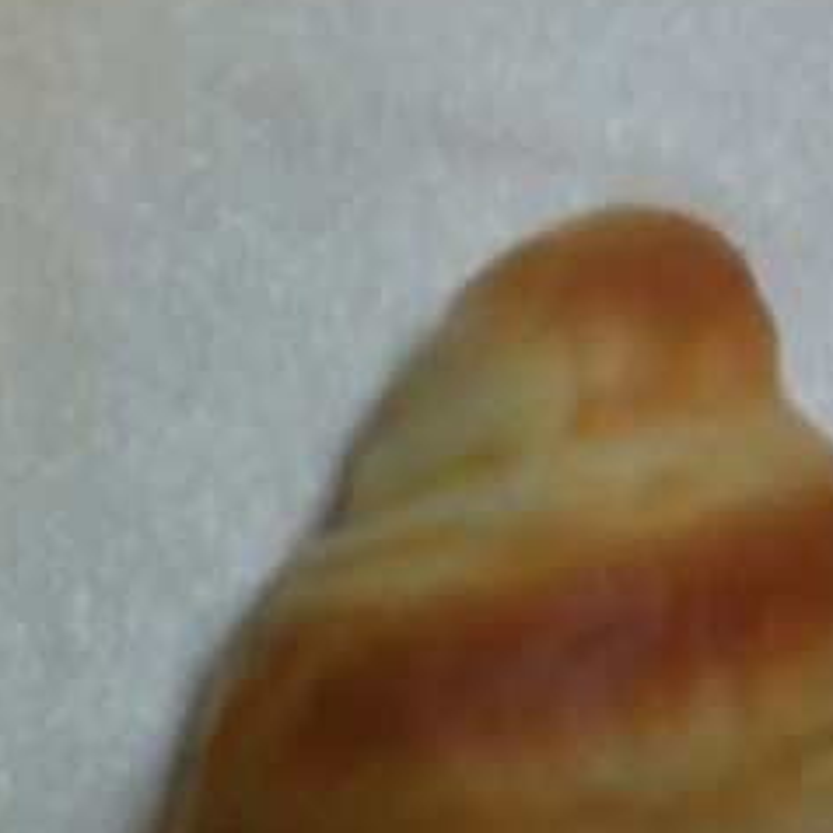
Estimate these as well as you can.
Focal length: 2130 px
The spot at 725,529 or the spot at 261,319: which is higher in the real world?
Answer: spot at 725,529
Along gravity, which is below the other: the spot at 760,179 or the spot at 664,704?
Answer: spot at 760,179
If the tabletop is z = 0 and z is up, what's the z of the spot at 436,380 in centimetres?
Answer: 1.7
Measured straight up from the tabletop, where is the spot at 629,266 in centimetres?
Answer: 1.8
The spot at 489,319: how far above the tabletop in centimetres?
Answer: 1.8
